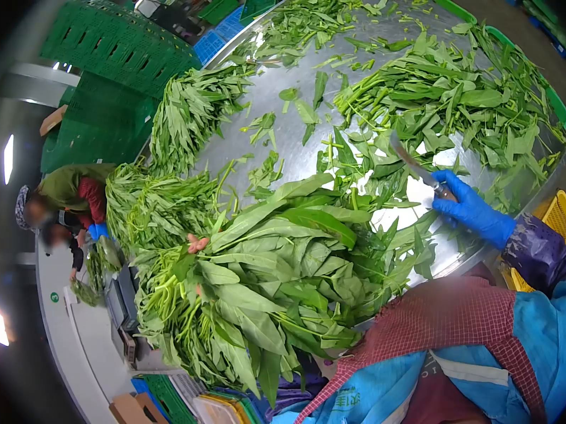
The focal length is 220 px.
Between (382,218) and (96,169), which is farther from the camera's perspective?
(96,169)

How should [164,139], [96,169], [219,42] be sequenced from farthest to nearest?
[219,42] > [96,169] > [164,139]

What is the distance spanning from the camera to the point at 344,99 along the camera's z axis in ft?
1.538

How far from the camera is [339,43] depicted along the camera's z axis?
0.505 meters

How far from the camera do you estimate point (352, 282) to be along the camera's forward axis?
320mm

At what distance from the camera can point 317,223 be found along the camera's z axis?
28.8cm

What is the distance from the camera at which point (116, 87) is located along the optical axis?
5.737 feet

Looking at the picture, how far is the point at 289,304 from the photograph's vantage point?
0.894ft

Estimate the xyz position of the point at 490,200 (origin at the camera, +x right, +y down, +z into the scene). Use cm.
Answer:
(44.4, -2.8, 30.8)

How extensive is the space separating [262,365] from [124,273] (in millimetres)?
1110

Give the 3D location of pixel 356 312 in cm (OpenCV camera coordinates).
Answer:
(16.2, 22.3, 42.7)

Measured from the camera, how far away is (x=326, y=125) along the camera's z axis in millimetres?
516

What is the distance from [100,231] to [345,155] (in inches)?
52.17

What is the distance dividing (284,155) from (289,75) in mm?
274

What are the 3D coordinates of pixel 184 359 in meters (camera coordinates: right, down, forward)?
(-0.275, 0.402, 0.456)

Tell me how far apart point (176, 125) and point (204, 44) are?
2.139 metres

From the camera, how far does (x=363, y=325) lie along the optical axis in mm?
406

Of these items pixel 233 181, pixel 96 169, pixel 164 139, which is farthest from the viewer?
pixel 96 169

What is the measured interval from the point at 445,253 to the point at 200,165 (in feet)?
2.599

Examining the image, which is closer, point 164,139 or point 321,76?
point 321,76

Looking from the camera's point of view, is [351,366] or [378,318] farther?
[378,318]

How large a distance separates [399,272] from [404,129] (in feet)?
1.007

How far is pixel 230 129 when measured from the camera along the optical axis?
67.8cm
